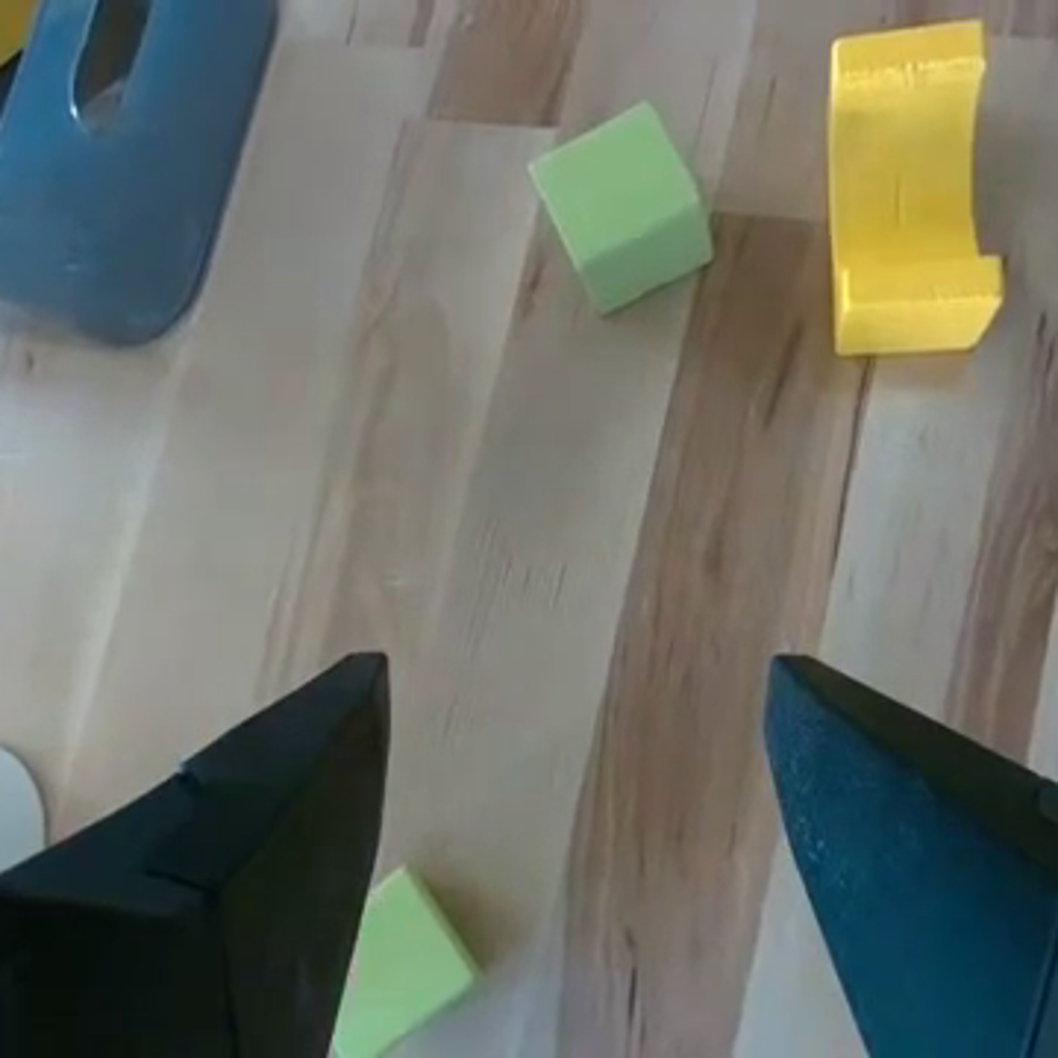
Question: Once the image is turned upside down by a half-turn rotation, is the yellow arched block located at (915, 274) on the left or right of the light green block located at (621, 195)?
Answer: left

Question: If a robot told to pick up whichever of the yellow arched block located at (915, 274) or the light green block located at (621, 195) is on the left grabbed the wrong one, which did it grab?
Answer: the yellow arched block

